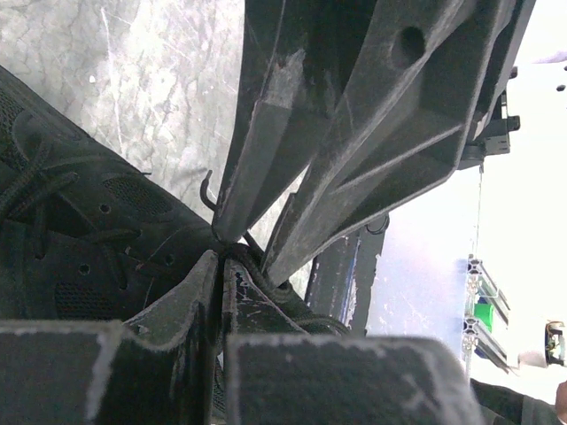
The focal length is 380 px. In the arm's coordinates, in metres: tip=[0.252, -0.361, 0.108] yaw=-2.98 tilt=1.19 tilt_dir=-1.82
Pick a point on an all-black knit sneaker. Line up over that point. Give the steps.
All-black knit sneaker: pixel (22, 227)
Going straight down, the gripper lands at: (223, 259)
Gap right in the image ≈ -0.064 m
Gap up in the image ≈ 0.009 m
Image right, in the arm's axes = (cos(yaw), sin(yaw)) = (cos(-2.98), sin(-2.98)) = (-0.987, -0.161)
Image up, in the arm's axes = (-sin(yaw), cos(yaw)) = (0.161, -0.987)
Move = gap right × image right + gap up × image up = -0.064 × (-0.987, -0.161) + 0.009 × (0.161, -0.987) = (0.065, 0.001) m
Target = tip + move = (0.252, -0.361) + (0.065, 0.001) = (0.317, -0.360) m
Length of the move = √(0.065² + 0.001²) = 0.065 m
Lined up to begin with (within 0.02 m)? 0.065 ≥ 0.02, so no
